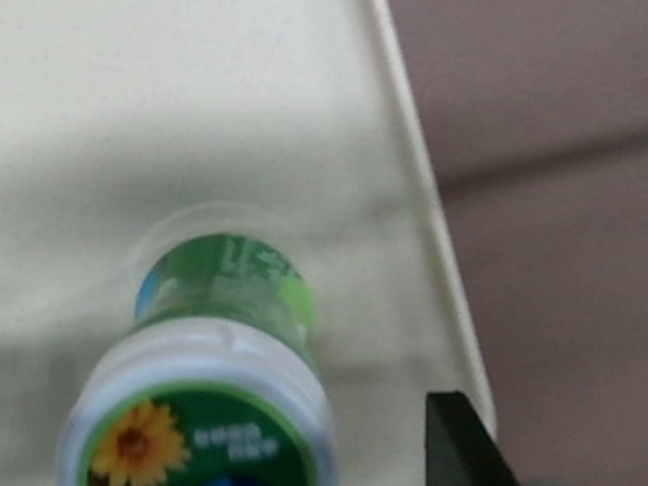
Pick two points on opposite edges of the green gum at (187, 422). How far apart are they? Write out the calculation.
Actual size: about 5.1 cm
Edges: (62, 430), (330, 413)
Size in pixels = sqrt((330 - 62)^2 + (430 - 413)^2) = 269 px
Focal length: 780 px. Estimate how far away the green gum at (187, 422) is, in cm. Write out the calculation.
Distance = focal length * actual size / size in pixels = 780 * 5.1 / 269 = 14.8 cm
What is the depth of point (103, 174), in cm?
22.2
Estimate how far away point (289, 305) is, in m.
0.204
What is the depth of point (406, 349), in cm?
22.7
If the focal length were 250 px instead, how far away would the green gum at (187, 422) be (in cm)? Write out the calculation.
Distance = focal length * actual size / size in pixels = 250 * 5.1 / 269 = 4.7 cm
